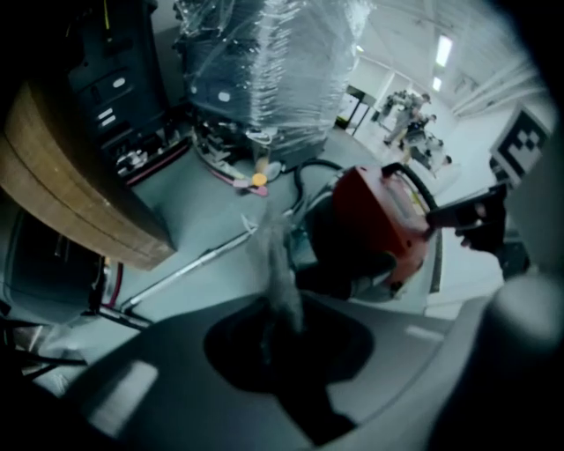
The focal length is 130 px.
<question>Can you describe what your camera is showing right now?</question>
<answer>I see a workshop-like room with a red machine on the floor, a long metal tube, dark equipment, a tall plastic-wrapped stack, a curved brown object at the left, and more equipment in the bright background.</answer>
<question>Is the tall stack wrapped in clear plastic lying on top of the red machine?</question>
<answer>No, it's standing behind it.</answer>
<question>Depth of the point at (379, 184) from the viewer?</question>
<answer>16.7 cm</answer>
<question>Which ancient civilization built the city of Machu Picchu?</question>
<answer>The Inca built Machu Picchu in the 15th century.</answer>
